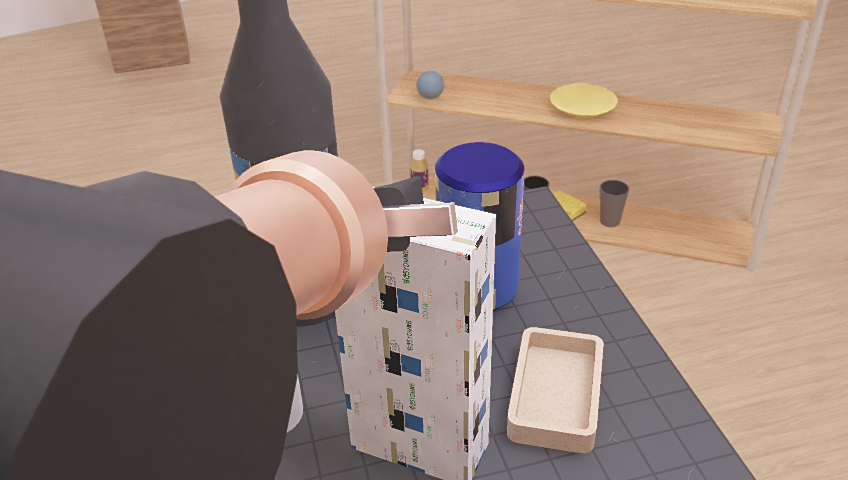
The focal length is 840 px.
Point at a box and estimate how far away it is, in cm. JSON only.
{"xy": [424, 352], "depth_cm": 47.7}
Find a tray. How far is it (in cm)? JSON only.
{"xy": [556, 390], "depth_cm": 59.6}
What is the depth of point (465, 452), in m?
0.515
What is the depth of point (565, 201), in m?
2.107
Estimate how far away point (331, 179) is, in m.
0.311
